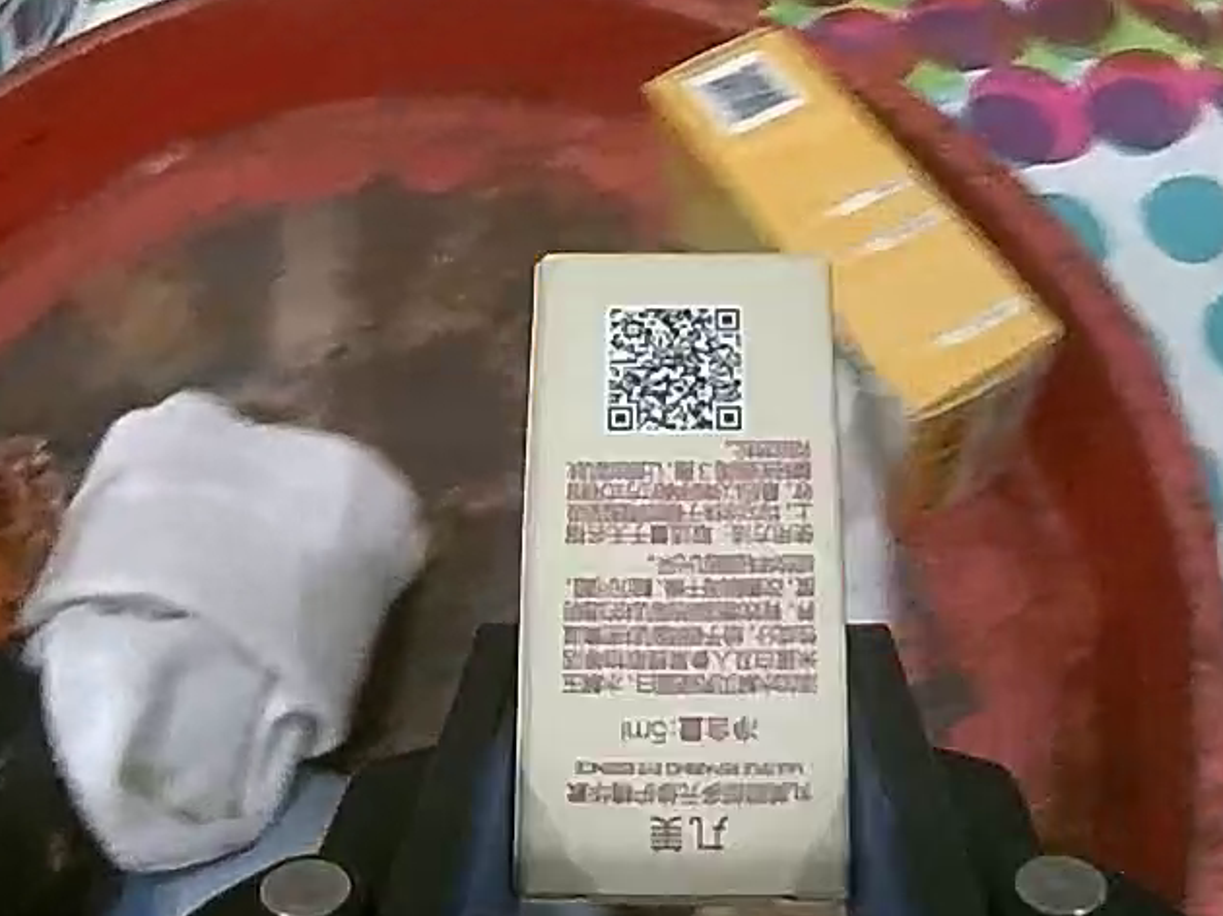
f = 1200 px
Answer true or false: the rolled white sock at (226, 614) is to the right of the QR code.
False

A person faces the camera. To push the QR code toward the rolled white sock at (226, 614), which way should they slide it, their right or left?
Right

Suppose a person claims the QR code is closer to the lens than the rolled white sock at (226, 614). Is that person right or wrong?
Right

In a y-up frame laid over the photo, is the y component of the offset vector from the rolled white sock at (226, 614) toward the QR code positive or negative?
Positive

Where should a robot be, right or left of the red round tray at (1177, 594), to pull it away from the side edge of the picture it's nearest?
Left

